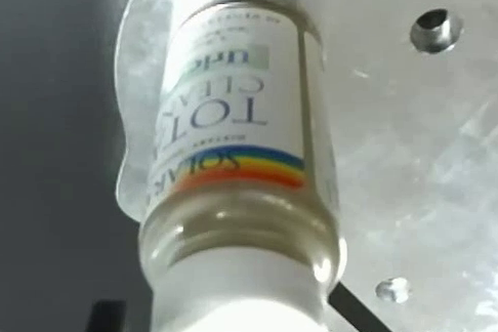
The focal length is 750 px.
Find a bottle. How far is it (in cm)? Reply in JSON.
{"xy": [244, 252], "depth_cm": 16.1}
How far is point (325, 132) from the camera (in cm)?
19.8
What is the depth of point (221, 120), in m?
0.182
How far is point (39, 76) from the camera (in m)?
0.270
